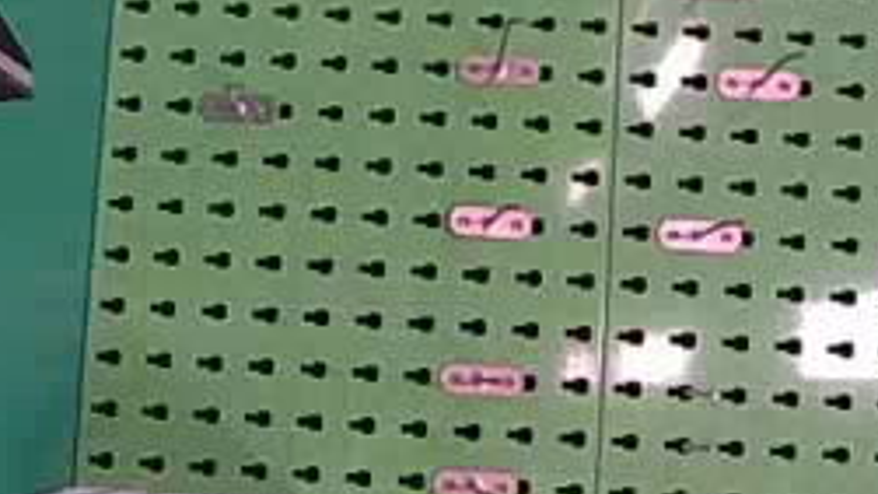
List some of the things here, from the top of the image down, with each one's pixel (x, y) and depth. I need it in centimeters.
1. pink pegboard hook: [501, 71], 72.7 cm
2. pink pegboard hook: [743, 82], 71.8 cm
3. pink pegboard hook: [512, 222], 71.9 cm
4. pink pegboard hook: [704, 236], 71.5 cm
5. pink pegboard hook: [456, 380], 71.8 cm

